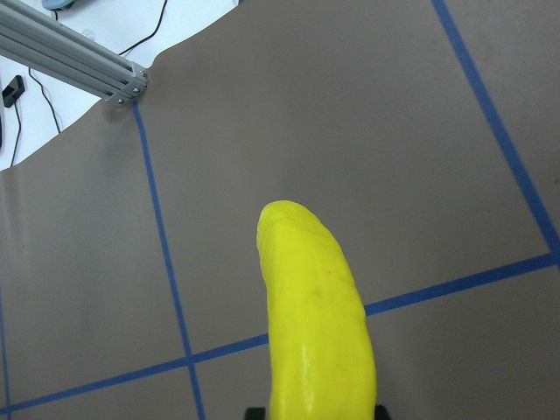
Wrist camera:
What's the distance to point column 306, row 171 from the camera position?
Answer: approx. 0.438 m
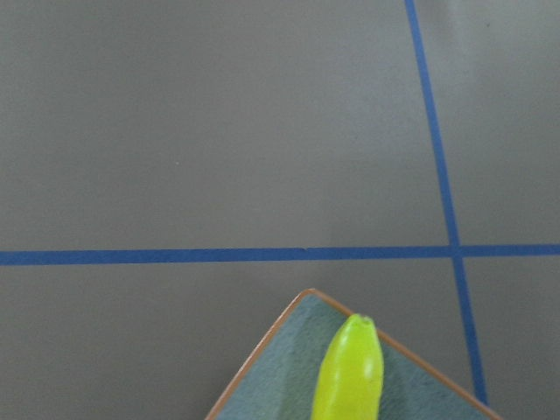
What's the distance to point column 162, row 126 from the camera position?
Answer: approx. 0.338 m
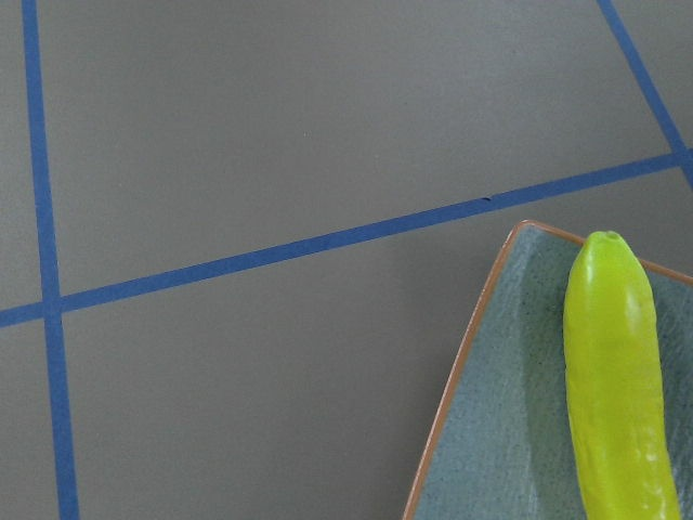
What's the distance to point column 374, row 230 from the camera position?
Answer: approx. 0.312 m
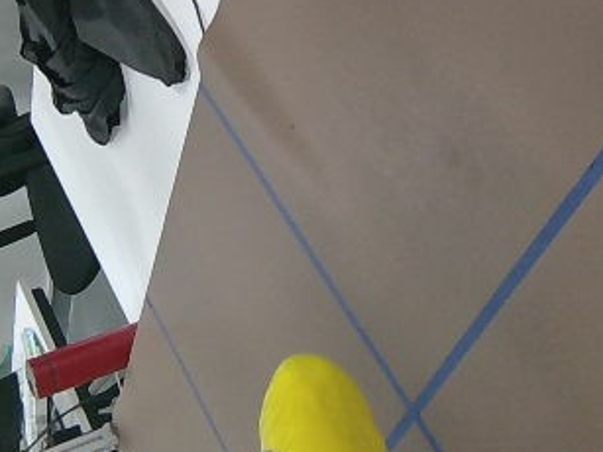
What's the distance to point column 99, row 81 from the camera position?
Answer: approx. 1.230 m
